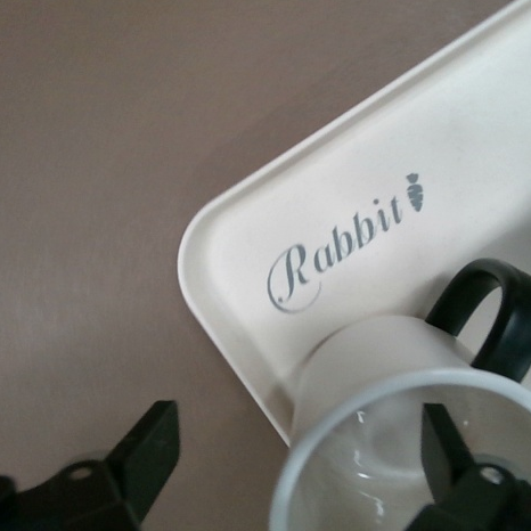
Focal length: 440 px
For the gripper to line up with the cup, what vertical move in the gripper's own frame is needed?
A) down by 42 millimeters B) up by 42 millimeters
Answer: A
What left/right and up/down correction puts the handle dead ahead of the jaws?
A) right by 63 millimeters / down by 38 millimeters B) left by 63 millimeters / down by 38 millimeters C) right by 63 millimeters / up by 38 millimeters D) left by 63 millimeters / up by 38 millimeters
Answer: C
How far must I push the gripper forward so the fingertips line up with the cup?
A) 40 millimeters B) 6 millimeters C) 12 millimeters D) 22 millimeters
Answer: A
